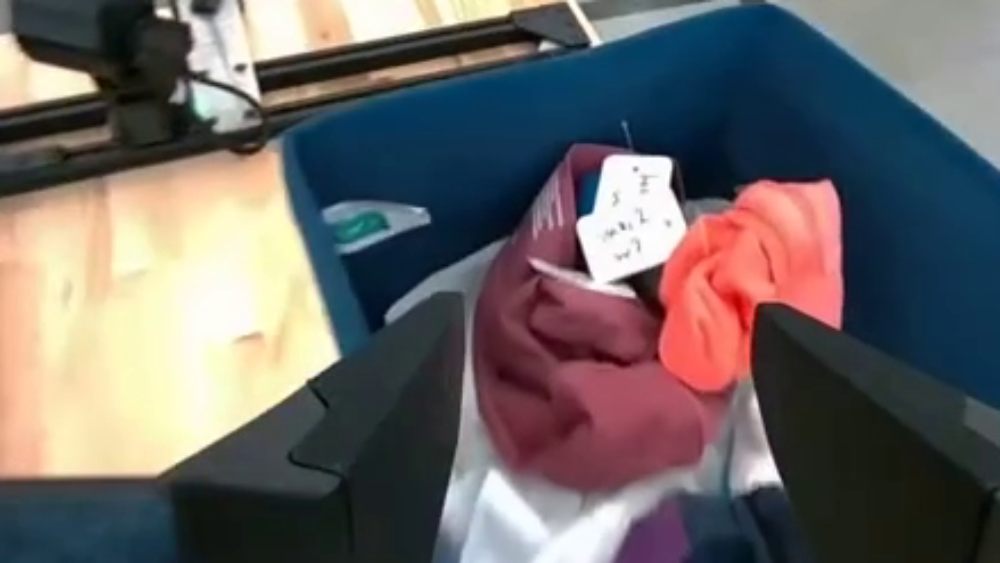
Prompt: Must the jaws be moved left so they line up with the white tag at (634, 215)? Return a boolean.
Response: false

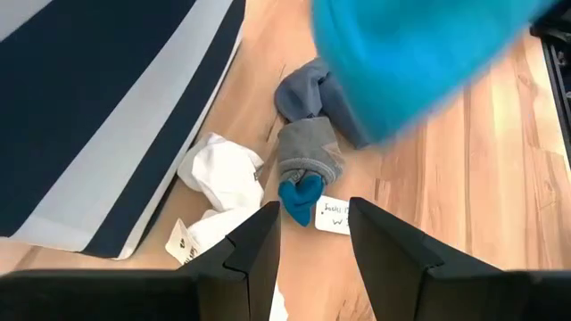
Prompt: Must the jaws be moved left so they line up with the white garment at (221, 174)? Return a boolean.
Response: true

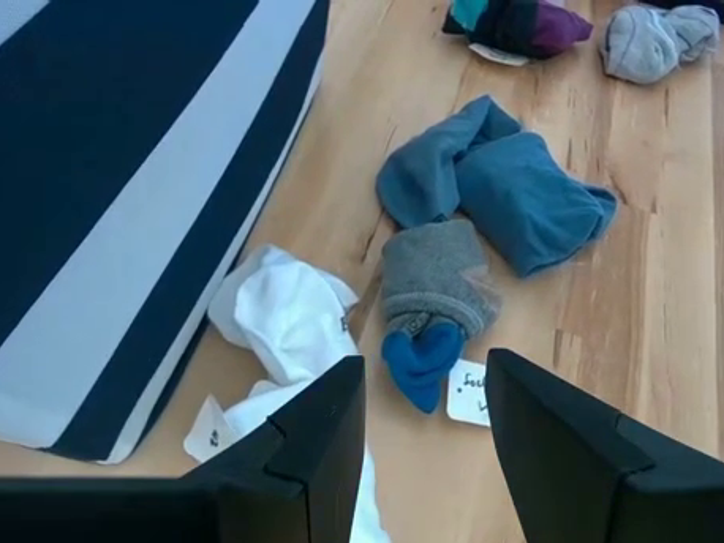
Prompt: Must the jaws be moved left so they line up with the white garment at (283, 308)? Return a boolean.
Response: true

